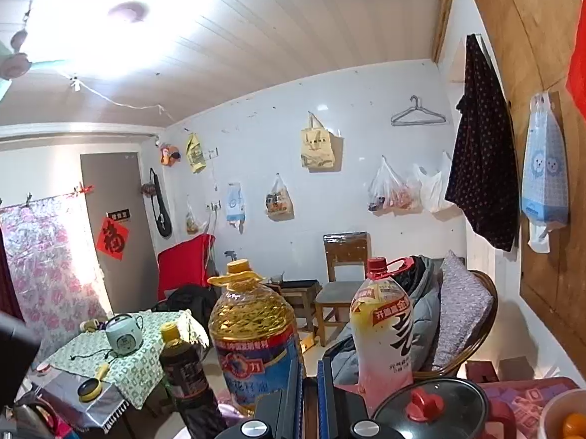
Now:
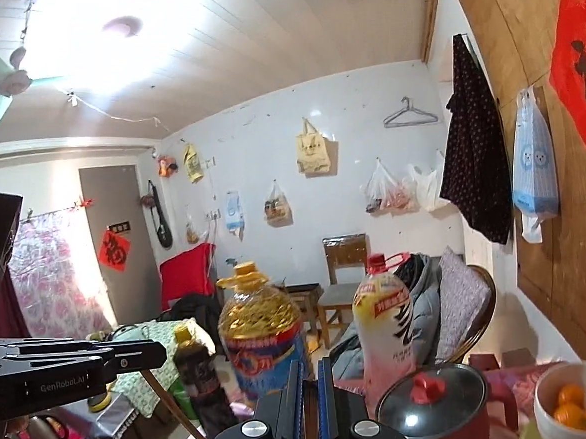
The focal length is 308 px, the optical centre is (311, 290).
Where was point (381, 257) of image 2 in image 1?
[382, 261]
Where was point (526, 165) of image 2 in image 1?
[537, 172]
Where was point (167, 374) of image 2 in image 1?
[158, 367]
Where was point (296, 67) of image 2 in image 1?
[304, 60]
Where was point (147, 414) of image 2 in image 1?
[138, 406]
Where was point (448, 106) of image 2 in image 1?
[458, 107]
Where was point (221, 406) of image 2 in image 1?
[207, 408]
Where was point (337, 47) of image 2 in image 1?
[347, 42]
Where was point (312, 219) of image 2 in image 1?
[314, 215]
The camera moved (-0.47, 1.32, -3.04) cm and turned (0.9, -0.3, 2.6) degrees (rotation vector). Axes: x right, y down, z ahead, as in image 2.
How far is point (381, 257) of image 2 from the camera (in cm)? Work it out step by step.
In image 1: (382, 261)
Lens distortion: small
With the camera's turn undone = (382, 261) rotated by (-0.9, 0.3, -2.6) degrees = (382, 263)
Disparity in y = 263 - 257 = 6 px, too small to triangulate
Estimated depth ≈ 50.1 cm
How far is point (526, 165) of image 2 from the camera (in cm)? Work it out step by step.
In image 1: (537, 172)
Lens distortion: too large to triangulate
Estimated depth ≈ 62.2 cm
